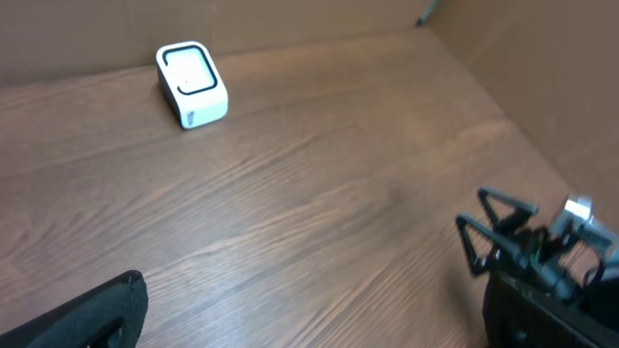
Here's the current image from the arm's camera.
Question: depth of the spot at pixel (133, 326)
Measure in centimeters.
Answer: Close to 8.7 cm.

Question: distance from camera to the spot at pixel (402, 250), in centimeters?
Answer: About 59.3 cm from the camera.

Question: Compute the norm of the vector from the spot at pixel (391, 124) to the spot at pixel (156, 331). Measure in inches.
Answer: I get 23.7 in.

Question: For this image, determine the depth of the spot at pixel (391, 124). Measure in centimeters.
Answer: The depth is 74.5 cm.

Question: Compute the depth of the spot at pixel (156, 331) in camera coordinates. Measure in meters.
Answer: About 0.414 m from the camera.

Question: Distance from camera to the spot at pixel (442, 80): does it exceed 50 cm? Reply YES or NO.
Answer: YES

